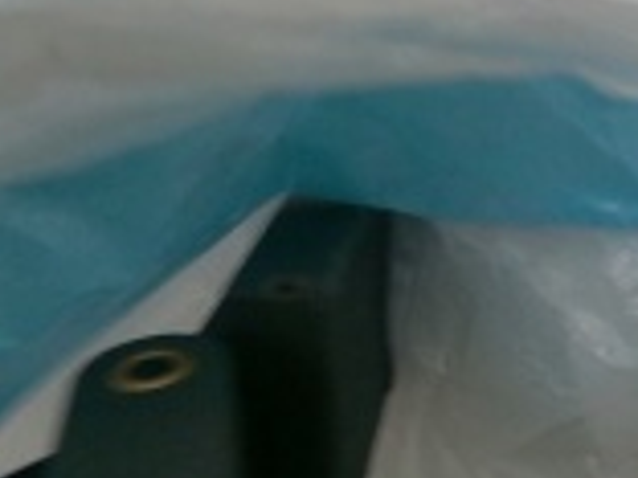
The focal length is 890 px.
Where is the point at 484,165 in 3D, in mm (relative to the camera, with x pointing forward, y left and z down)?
(81, -15, -7)

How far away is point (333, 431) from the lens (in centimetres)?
7.8

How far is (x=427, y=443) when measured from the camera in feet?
0.313

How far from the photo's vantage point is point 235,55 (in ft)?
0.254

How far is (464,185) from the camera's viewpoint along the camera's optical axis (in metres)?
0.082

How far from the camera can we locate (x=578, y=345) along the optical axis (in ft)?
0.270

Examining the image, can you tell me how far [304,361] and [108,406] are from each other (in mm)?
15

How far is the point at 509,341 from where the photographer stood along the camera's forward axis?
8.5cm

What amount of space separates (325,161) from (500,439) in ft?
0.108

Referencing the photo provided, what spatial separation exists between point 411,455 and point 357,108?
0.127ft

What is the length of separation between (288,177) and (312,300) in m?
0.017

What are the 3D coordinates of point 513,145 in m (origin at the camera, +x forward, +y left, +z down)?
(0.079, -0.017, -0.008)

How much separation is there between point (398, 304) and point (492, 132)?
0.022m

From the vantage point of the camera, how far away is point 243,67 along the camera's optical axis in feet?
0.256

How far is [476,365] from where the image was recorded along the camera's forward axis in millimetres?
88

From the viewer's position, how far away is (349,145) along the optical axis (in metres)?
0.083

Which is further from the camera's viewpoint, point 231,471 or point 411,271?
point 411,271

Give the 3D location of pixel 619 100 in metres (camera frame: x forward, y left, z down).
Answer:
(0.075, -0.027, -0.012)
